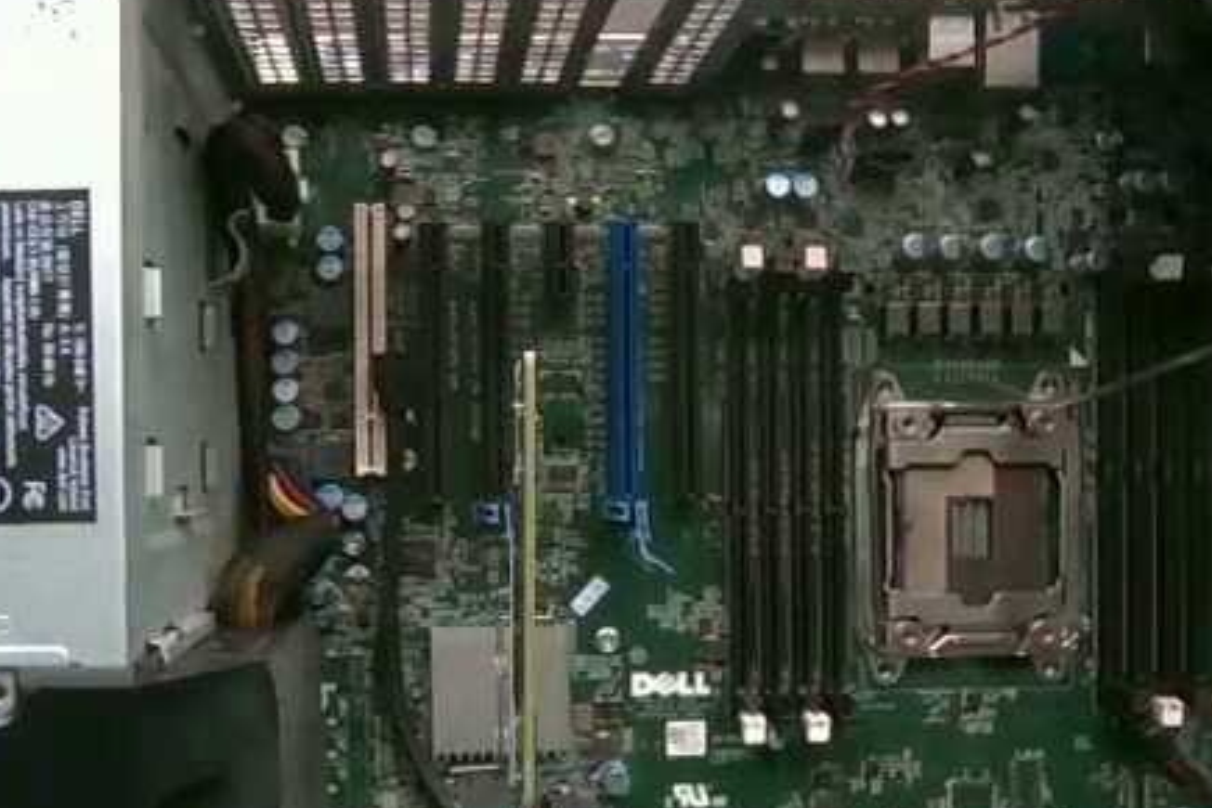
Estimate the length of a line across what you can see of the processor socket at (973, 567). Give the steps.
Real span ≈ 8.2 cm
Opposite edges: (970, 406), (975, 657)
Apparent span = √((975 - 970)² + (657 - 406)²) = 251 px
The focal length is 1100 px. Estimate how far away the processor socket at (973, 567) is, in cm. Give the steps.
Distance = focal length × real span / apparent span = 1100 × 8.2 / 251 = 35.9 cm
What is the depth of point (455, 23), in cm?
29.7
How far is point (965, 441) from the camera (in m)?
0.356
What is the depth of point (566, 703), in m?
0.348
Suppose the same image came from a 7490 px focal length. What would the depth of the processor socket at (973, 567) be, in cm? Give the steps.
Distance = focal length × real span / apparent span = 7490 × 8.2 / 251 = 244.7 cm
